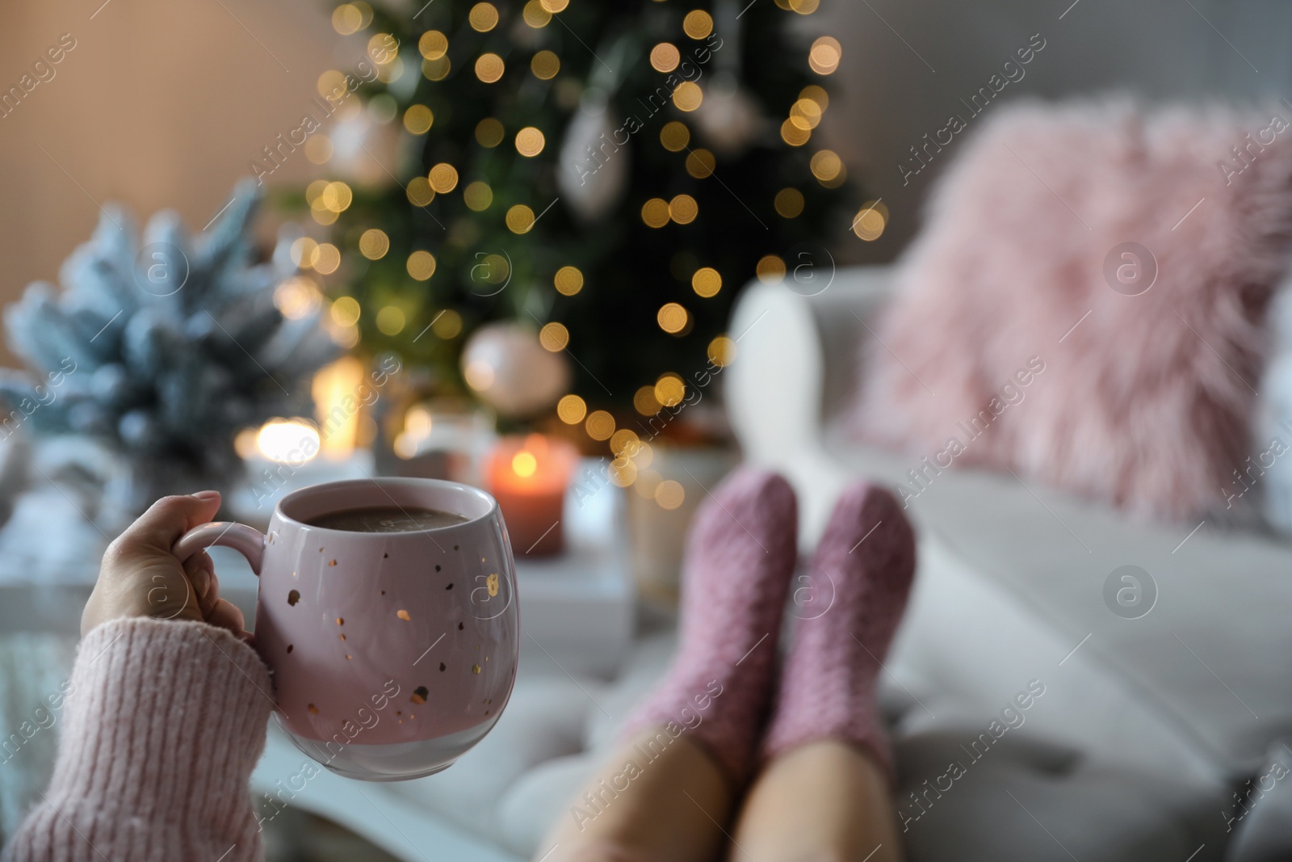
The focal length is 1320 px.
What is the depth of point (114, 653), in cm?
45.1
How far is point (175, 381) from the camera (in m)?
0.797
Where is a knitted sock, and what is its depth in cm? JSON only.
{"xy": [727, 620], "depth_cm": 96.4}
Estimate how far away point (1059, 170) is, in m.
1.167
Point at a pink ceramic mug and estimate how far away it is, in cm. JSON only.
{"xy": [381, 623], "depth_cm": 45.0}
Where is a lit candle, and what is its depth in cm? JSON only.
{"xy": [531, 490], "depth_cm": 108.9}
